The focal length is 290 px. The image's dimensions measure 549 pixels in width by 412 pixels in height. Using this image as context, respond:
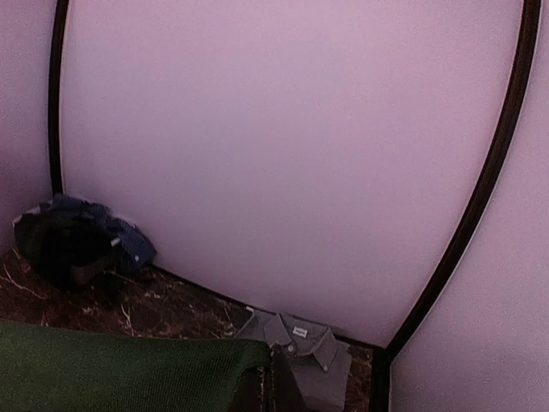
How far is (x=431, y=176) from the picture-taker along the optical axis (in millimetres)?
528

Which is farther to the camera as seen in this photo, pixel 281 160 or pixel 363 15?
pixel 281 160

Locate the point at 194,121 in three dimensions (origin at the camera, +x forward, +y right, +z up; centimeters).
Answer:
(63.9, -16.6, 19.4)

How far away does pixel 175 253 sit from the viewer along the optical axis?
807 mm

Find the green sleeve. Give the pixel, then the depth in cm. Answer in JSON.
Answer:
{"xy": [119, 373], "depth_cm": 11.8}

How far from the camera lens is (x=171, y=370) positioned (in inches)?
4.57

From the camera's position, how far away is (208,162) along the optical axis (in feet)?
2.192

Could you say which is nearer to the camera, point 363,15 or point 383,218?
point 363,15

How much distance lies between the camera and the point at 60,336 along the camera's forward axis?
0.406 ft

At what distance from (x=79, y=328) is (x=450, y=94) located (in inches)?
36.87

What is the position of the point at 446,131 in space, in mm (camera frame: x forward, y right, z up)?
(486, 349, 145)

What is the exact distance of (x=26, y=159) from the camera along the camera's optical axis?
724mm

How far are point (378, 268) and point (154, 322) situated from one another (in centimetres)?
54.8

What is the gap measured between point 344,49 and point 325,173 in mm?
255

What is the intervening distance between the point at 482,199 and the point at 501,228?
9.3 centimetres

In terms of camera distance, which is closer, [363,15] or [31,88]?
[363,15]

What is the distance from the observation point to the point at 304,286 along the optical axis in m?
0.716

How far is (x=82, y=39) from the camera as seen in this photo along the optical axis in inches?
25.31
